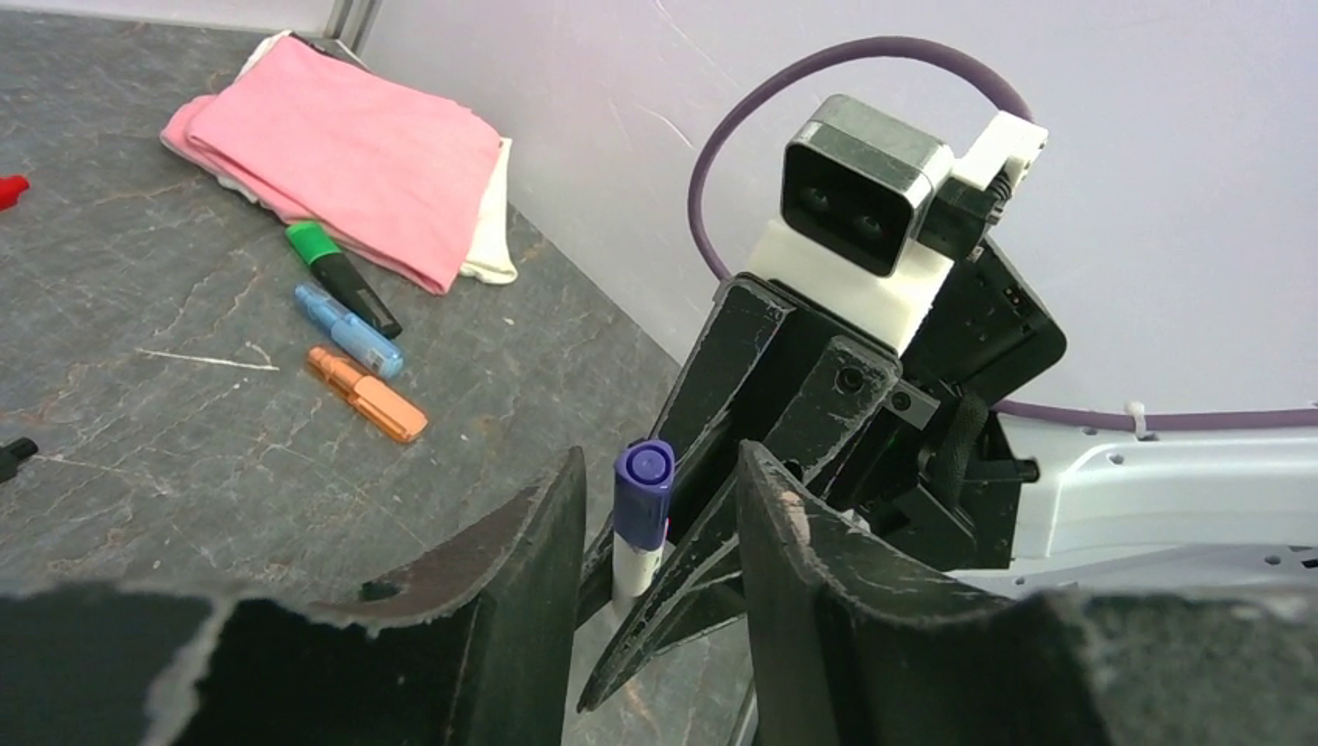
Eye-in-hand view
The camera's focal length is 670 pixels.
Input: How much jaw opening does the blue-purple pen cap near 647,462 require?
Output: 0.011m.
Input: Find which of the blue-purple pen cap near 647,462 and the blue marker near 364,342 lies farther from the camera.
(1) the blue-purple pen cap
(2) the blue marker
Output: (2) the blue marker
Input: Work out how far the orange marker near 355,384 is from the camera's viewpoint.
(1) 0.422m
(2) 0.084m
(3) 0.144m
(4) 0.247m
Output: (1) 0.422m
